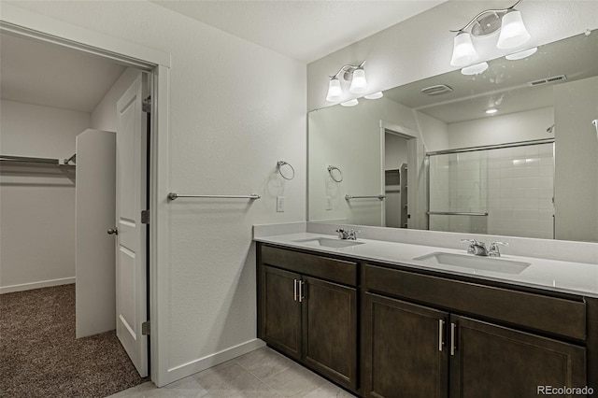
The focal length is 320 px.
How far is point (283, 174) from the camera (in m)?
2.742
